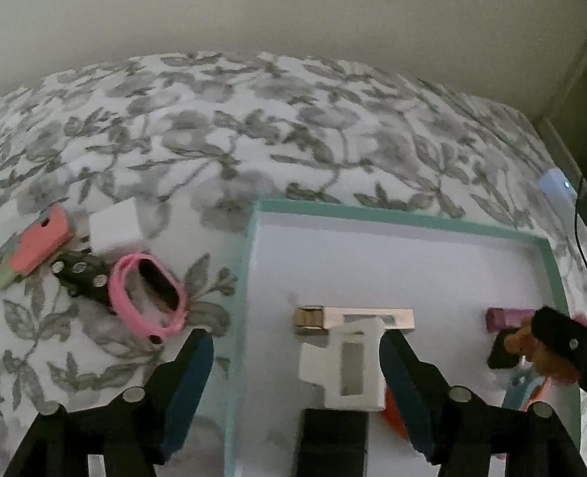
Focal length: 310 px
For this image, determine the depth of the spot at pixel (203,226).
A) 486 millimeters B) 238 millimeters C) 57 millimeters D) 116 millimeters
B
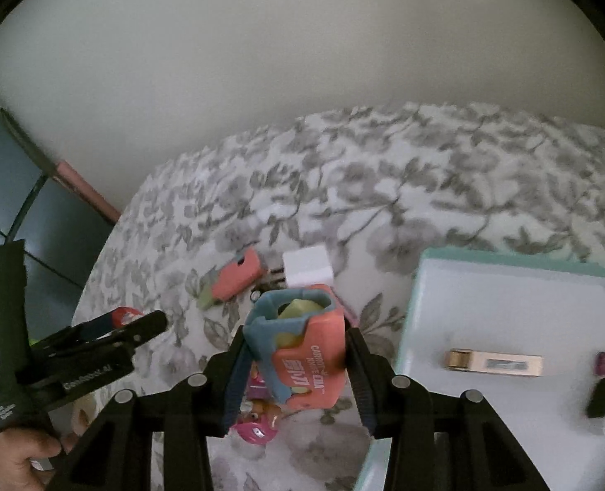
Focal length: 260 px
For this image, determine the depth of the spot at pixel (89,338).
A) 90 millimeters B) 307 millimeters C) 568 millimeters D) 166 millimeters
D
